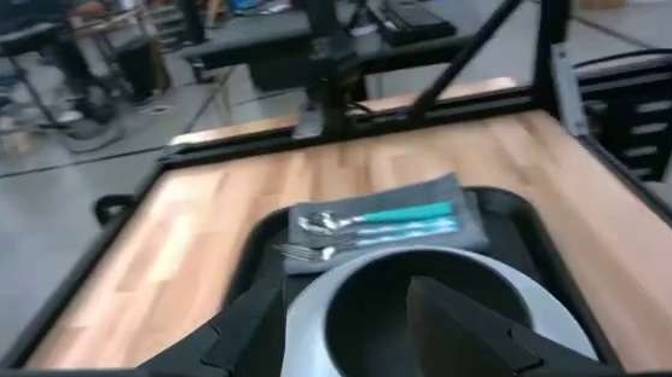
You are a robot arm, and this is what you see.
The side offset from the fingertips to the grey napkin at pixel [438, 191] works out to 152 mm right.
The side-to-side move that centers the gripper on the fork at pixel [296, 251] is 30 mm left.
The camera sees the grey napkin at pixel [438, 191] at a depth of 507 mm.
Along the tool axis, the fork at pixel [296, 251] sits beyond the tool tip by 356 mm.
